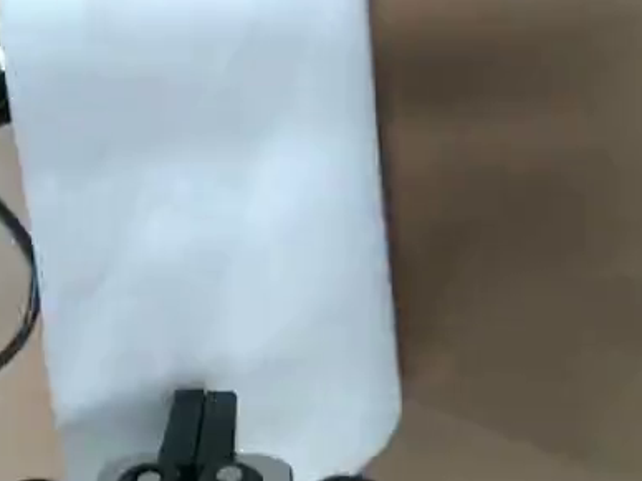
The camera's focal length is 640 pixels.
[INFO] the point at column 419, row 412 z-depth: 26.4 cm
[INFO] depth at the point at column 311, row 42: 17.2 cm
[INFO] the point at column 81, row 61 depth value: 13.0 cm
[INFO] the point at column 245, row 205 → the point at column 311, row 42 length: 4.9 cm
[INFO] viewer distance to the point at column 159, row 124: 14.2 cm
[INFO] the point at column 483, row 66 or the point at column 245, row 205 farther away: The point at column 483, row 66
